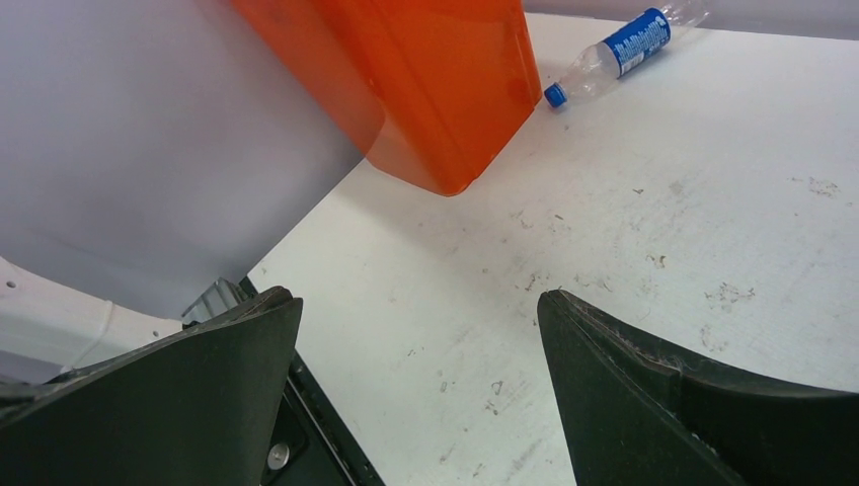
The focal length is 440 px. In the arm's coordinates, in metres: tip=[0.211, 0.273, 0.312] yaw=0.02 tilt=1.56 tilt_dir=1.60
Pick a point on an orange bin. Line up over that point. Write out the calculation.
Orange bin: at (415, 68)
Going straight down, the gripper lands at: (587, 475)
Error right in the image ≈ -0.065 m
Error up in the image ≈ 0.375 m
Image right, in the arm's axes = (cos(yaw), sin(yaw)) = (cos(0.02), sin(0.02)) = (1.000, 0.020)
Image up, in the arm's axes = (-sin(yaw), cos(yaw)) = (-0.020, 1.000)
Move = error right × image right + error up × image up = -0.065 × (1.000, 0.020) + 0.375 × (-0.020, 1.000) = (-0.073, 0.374) m
Target = tip + move = (0.211, 0.273) + (-0.073, 0.374) = (0.138, 0.647) m
Length of the move = √((-0.073)² + 0.374²) = 0.381 m
Lined up already (within 0.02 m)? 0.381 ≥ 0.02, so no
